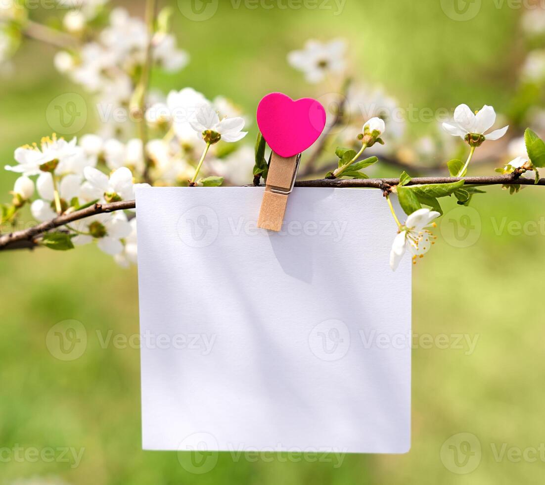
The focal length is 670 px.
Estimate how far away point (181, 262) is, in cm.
21.4
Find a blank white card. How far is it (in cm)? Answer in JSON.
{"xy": [271, 322], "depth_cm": 21.7}
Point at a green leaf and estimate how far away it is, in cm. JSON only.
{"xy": [436, 188], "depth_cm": 19.5}
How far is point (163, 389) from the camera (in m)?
0.219
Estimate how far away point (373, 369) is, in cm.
21.9
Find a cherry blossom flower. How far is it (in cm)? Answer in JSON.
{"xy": [46, 157], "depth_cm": 21.6}
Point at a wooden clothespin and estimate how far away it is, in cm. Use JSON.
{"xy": [285, 148], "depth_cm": 20.1}
